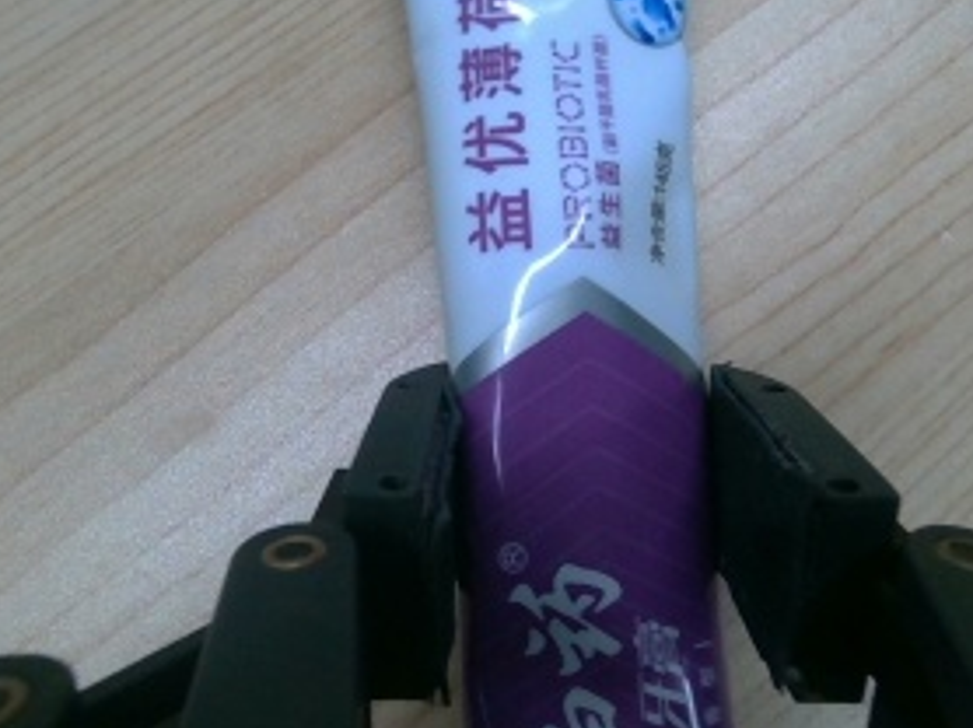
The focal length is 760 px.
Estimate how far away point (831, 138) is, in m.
0.118
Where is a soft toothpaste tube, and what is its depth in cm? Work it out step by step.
Pixel: (551, 68)
Edges: (459, 390), (696, 376)
Size in the image = sqrt((696 - 459)**2 + (390 - 376)**2) = 237 px
Real size ~ 2.8 cm
Depth = focal length * real size / size in the image = 760 * 2.8 / 237 = 9.0 cm
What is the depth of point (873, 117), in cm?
11.8
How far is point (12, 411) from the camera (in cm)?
11.6
